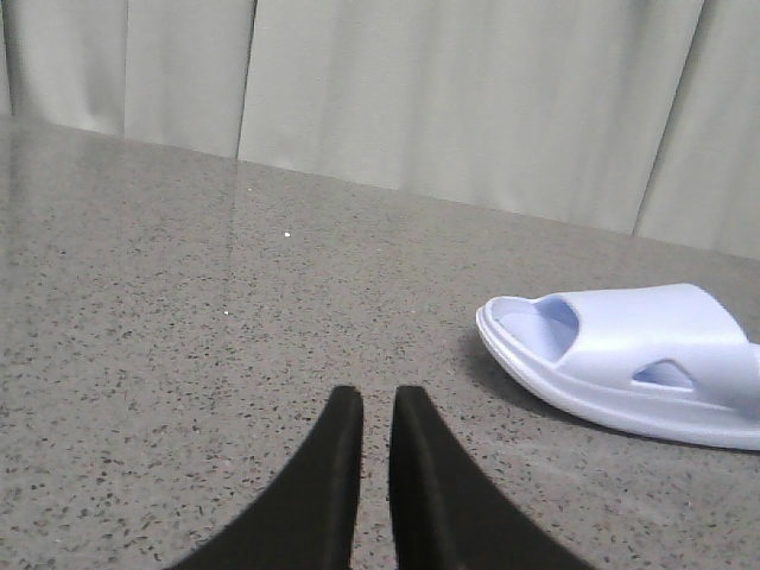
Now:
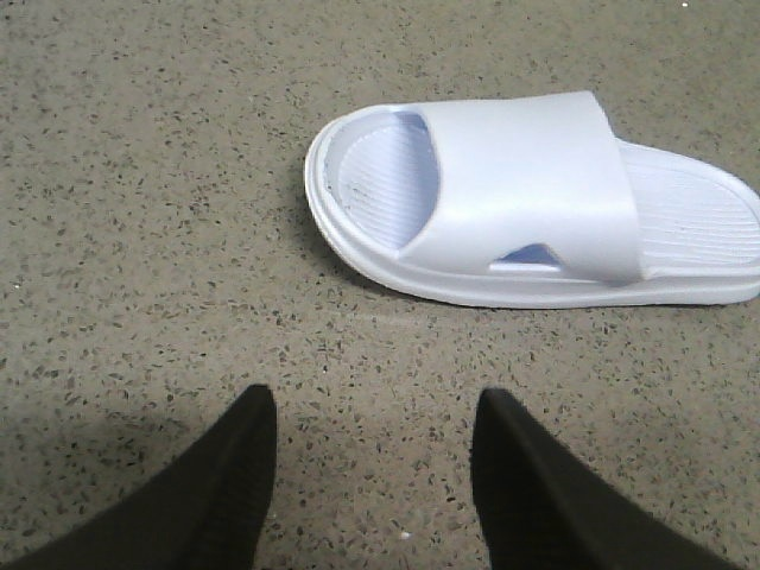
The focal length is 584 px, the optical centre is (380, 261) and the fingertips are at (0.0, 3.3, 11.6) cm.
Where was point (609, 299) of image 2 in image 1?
[750, 438]
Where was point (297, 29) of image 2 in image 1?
[453, 278]
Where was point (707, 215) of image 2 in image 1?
out of view
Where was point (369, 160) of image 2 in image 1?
[520, 325]
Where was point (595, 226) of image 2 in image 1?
[714, 350]
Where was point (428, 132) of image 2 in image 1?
[564, 302]
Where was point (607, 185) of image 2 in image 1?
[718, 328]
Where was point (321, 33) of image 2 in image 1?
[470, 281]
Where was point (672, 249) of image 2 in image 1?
out of view
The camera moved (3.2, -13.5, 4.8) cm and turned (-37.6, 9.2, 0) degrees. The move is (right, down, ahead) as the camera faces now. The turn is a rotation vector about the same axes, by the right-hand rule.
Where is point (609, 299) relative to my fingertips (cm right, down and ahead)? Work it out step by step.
Same point in image 1: (750, 438)
Lens distortion: small
With the camera's turn undone = (750, 438) rotated by (37.6, -9.2, 0) degrees = (635, 41)
Disparity in y = 41 - 299 = -258 px
Pixels from centre = 41 - 261 = -220 px
Depth = (focal length × move down - pixels from centre × move ahead) / disparity = (584 × (-13.5) - (-220) × 4.8) / (-258) = (-7884 - (-1056)) / (-258) = -6828 / (-258) = 26.5 cm
Right of the camera = (x - centre x) × depth / focal length = (609 - 380) × 26.5 / 584 = 10.4 cm
Down from the camera = (y - centre y) × depth / focal length = (299 - 261) × 26.5 / 584 = 1.7 cm
From the fingertips = (right, down, depth) - fingertips = (10.4, 1.7, 26.5) - (0.0, 3.3, 11.6) = (10.4, -1.6, 14.9) cm
Would the fingertips close on that exact spot? no
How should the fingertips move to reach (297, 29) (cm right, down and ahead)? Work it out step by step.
Same point in image 1: (453, 278)
Lens distortion: small
With the camera's turn undone = (453, 278) rotated by (37.6, -9.2, 0) degrees = (361, -161)
Disparity in y = -161 - 29 = -190 px
Pixels from centre = -161 - 261 = -422 px
Depth = (focal length × move down - pixels from centre × move ahead) / disparity = (584 × (-13.5) - (-422) × 4.8) / (-190) = (-7884 - (-2025.6)) / (-190) = -5858.4 / (-190) = 30.8 cm
Right of the camera = (x - centre x) × depth / focal length = (297 - 380) × 30.8 / 584 = -4.4 cm
Down from the camera = (y - centre y) × depth / focal length = (29 - 261) × 30.8 / 584 = -12.2 cm
From the fingertips = (right, down, depth) - fingertips = (-4.4, -12.2, 30.8) - (0.0, 3.3, 11.6) = (-4.4, -15.5, 19.2) cm
Would the fingertips close on that exact spot? no
